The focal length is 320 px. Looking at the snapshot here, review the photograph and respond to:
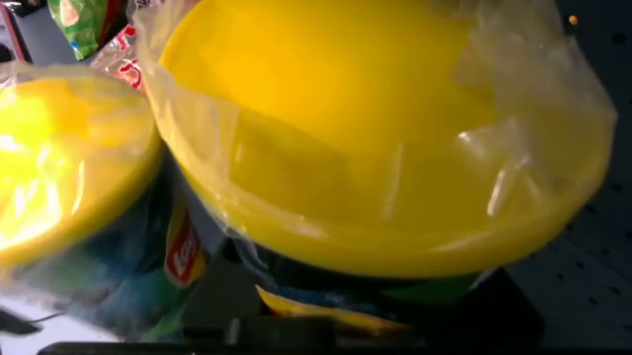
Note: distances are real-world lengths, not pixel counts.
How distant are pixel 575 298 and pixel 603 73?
178 mm

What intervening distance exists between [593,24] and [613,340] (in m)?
0.231

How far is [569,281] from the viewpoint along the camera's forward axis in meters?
0.257

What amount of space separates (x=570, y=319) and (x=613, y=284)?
43 millimetres

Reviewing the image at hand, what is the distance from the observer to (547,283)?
10.59 inches

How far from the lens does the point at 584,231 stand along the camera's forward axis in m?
0.232

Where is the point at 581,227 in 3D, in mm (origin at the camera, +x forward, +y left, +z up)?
(233, -191, -34)

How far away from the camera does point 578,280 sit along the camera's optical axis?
0.828ft

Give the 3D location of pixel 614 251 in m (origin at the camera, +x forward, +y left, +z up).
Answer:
(0.224, -0.206, -0.049)

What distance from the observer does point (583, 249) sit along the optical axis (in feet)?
0.785

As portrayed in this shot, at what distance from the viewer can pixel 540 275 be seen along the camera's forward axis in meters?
0.273

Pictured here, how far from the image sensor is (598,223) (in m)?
0.221

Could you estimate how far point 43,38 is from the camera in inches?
21.71

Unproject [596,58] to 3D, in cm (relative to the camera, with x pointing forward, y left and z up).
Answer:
(17.8, -15.5, 6.7)

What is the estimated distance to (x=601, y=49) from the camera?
0.175 meters
